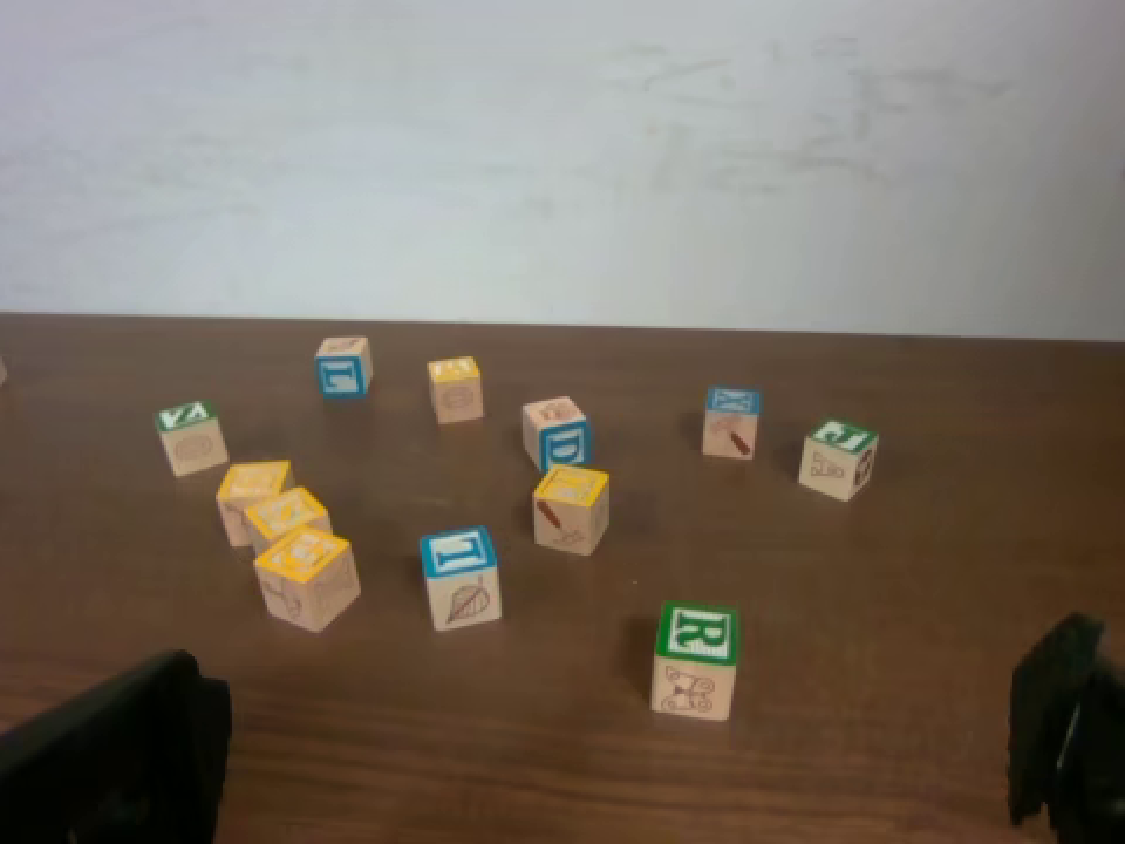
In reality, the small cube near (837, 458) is 3.9 centimeters wide.
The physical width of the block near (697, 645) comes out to 2.9 centimeters.
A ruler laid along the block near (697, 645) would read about 4.2 centimeters.
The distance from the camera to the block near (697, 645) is 28.4 centimeters.
